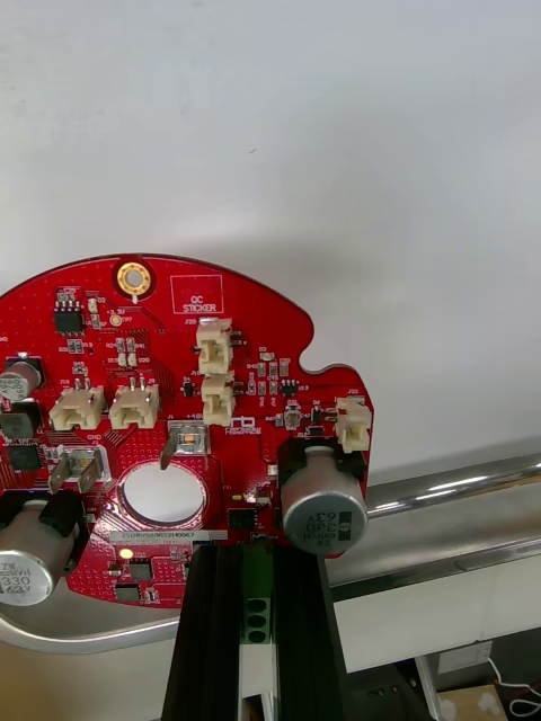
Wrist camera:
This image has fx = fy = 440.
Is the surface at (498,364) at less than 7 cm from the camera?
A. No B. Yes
A.
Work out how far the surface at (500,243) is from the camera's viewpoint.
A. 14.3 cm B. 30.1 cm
A.
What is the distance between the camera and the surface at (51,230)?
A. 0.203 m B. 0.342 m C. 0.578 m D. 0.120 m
D.
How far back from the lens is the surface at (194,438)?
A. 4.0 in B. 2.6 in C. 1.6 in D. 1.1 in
A.
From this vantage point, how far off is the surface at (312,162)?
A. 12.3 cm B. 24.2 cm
A.
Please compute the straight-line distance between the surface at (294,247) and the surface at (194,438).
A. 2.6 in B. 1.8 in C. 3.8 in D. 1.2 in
A.
